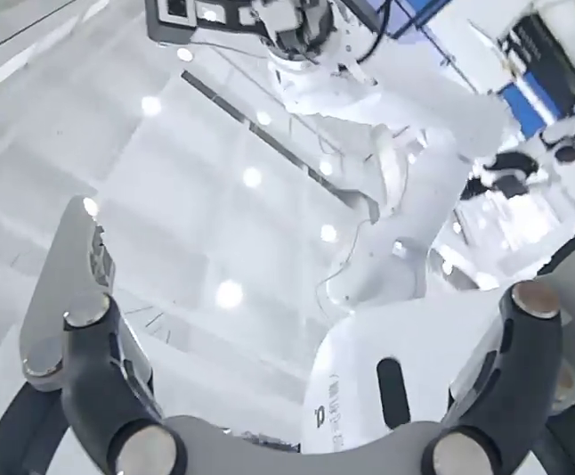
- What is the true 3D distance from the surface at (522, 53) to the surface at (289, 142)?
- 7.4 feet
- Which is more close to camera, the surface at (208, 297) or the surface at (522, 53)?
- the surface at (522, 53)
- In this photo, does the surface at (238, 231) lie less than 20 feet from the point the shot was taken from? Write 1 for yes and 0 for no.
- 1
